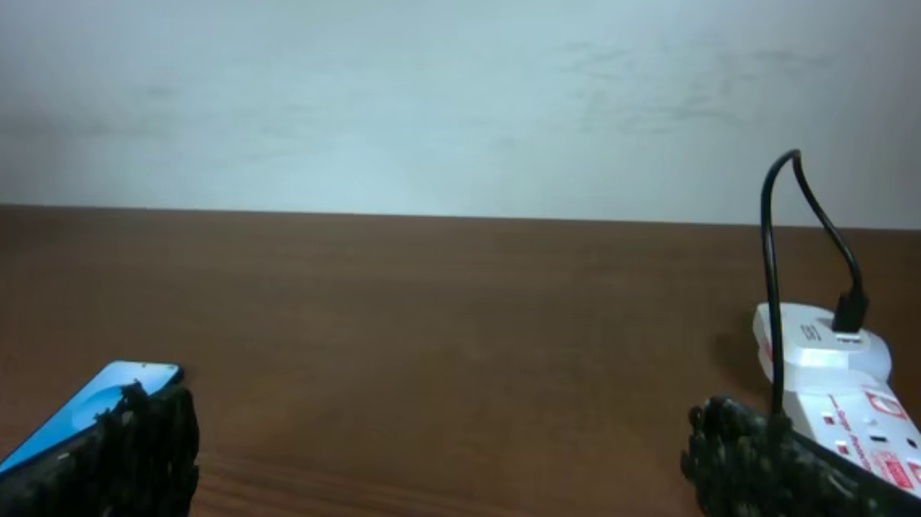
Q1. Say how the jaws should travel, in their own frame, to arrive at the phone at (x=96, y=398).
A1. left 11.4 in / down 9.0 in / forward 9.8 in

